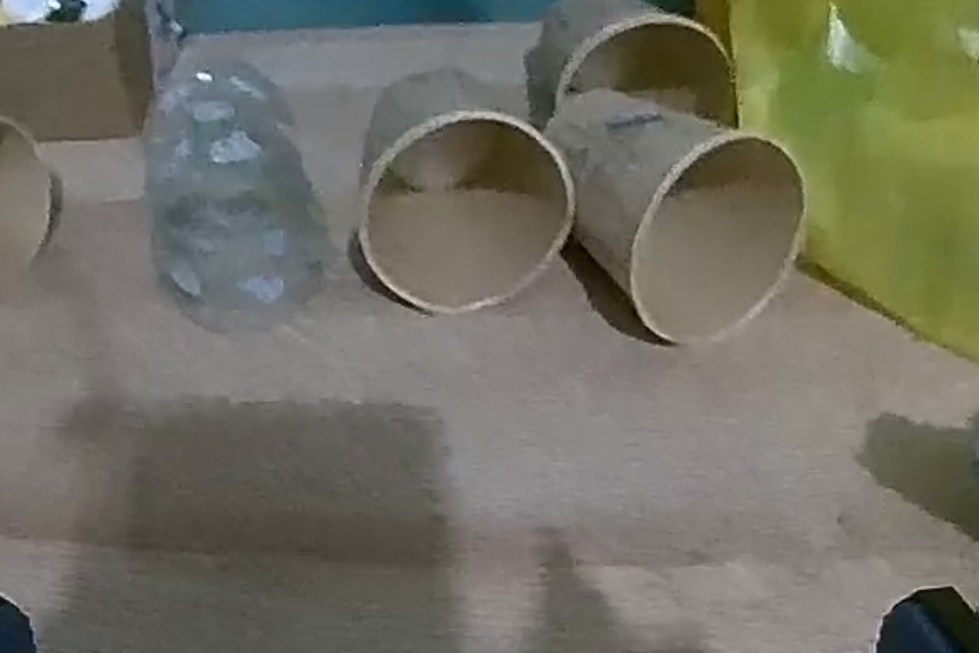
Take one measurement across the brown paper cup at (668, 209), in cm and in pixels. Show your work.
Physical size ≈ 6.8 cm
Edges: (638, 313), (695, 116)
Apparent size = √((695 − 638)² + (313 − 116)²) = 205 px
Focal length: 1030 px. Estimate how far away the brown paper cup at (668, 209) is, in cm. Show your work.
Distance = focal length × physical size / apparent size = 1030 × 6.8 / 205 = 34.2 cm
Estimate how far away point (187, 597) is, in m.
0.28
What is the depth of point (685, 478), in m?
0.30
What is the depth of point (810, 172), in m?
0.36
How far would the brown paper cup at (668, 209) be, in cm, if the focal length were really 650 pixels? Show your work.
Distance = focal length × physical size / apparent size = 650 × 6.8 / 205 = 21.6 cm
